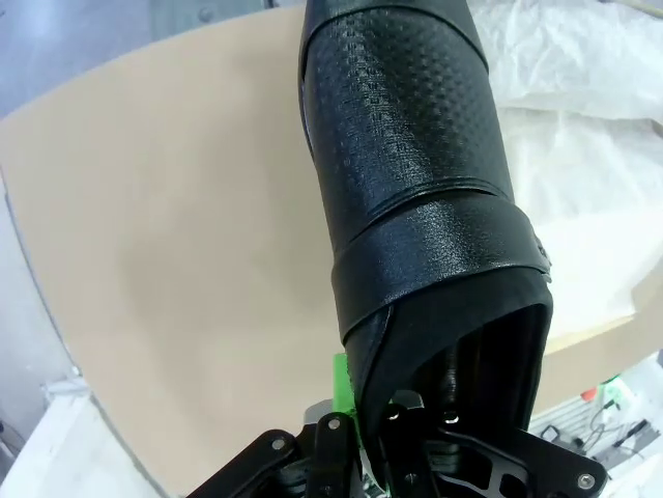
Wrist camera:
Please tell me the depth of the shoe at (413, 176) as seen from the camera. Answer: 10.3cm.
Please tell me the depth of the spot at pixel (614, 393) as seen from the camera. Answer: 68.9cm.
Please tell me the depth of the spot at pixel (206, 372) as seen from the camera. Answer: 42.6cm.
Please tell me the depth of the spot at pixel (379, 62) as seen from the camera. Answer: 11.0cm.
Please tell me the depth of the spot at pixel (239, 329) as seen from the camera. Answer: 40.7cm.
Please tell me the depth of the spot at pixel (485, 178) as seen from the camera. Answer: 10.8cm.
